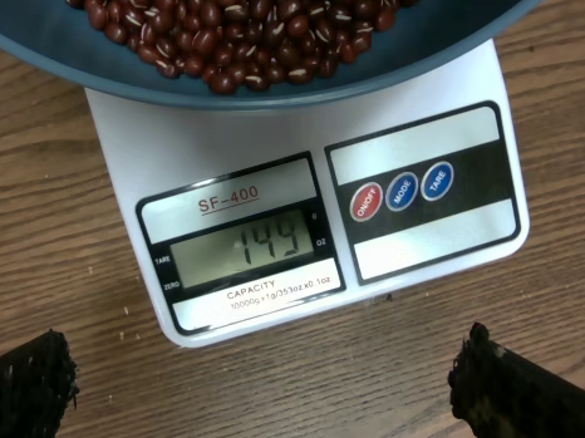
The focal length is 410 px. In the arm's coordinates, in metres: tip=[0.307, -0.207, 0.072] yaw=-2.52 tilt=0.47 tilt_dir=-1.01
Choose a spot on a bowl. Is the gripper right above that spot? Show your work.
Bowl: pixel (20, 49)
Where the gripper would land: (265, 301)
Offset right in the image ~ -0.044 m
Offset up in the image ~ 0.062 m
Image right, in the arm's axes = (cos(yaw), sin(yaw)) = (cos(-2.52), sin(-2.52)) = (-0.813, -0.582)
Image up, in the arm's axes = (-sin(yaw), cos(yaw)) = (0.582, -0.813)
Move = offset right * image right + offset up * image up = -0.044 * (-0.813, -0.582) + 0.062 * (0.582, -0.813) = (0.072, -0.025) m
Goal = tip + move = (0.307, -0.207) + (0.072, -0.025) = (0.379, -0.232) m
Length of the move = sqrt(0.072**2 + (-0.025)**2) = 0.076 m
Lined up (within 0.02 m)? 0.076 >= 0.02, so no
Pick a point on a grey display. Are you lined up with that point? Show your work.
Grey display: pixel (246, 247)
Where the gripper would land: (265, 301)
Offset right in the image ~ -0.007 m
Offset up in the image ~ 0.021 m
Image right, in the arm's axes = (cos(yaw), sin(yaw)) = (cos(-2.52), sin(-2.52)) = (-0.813, -0.582)
Image up, in the arm's axes = (-sin(yaw), cos(yaw)) = (0.582, -0.813)
Move = offset right * image right + offset up * image up = -0.007 * (-0.813, -0.582) + 0.021 * (0.582, -0.813) = (0.018, -0.013) m
Goal = tip + move = (0.307, -0.207) + (0.018, -0.013) = (0.325, -0.220) m
Length of the move = sqrt(0.018**2 + (-0.013)**2) = 0.022 m
Lined up (within 0.02 m)? 0.022 >= 0.02, so no
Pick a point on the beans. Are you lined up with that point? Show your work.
Beans: pixel (234, 37)
Where the gripper would land: (265, 301)
Offset right in the image ~ -0.010 m
Offset up in the image ~ 0.087 m
Image right, in the arm's axes = (cos(yaw), sin(yaw)) = (cos(-2.52), sin(-2.52)) = (-0.813, -0.582)
Image up, in the arm's axes = (-sin(yaw), cos(yaw)) = (0.582, -0.813)
Move = offset right * image right + offset up * image up = -0.010 * (-0.813, -0.582) + 0.087 * (0.582, -0.813) = (0.059, -0.065) m
Goal = tip + move = (0.307, -0.207) + (0.059, -0.065) = (0.366, -0.272) m
Length of the move = sqrt(0.059**2 + (-0.065)**2) = 0.088 m
Lined up (within 0.02 m)? 0.088 >= 0.02, so no
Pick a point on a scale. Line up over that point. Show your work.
Scale: pixel (433, 257)
Where the gripper would land: (265, 301)
Offset right in the image ~ 0.067 m
Offset up in the image ~ 0.017 m
Image right, in the arm's axes = (cos(yaw), sin(yaw)) = (cos(-2.52), sin(-2.52)) = (-0.813, -0.582)
Image up, in the arm's axes = (-sin(yaw), cos(yaw)) = (0.582, -0.813)
Move = offset right * image right + offset up * image up = 0.067 * (-0.813, -0.582) + 0.017 * (0.582, -0.813) = (-0.045, -0.053) m
Goal = tip + move = (0.307, -0.207) + (-0.045, -0.053) = (0.262, -0.260) m
Length of the move = sqrt((-0.045)**2 + (-0.053)**2) = 0.070 m
Lined up before the move (within 0.02 m)? 0.070 >= 0.02, so no
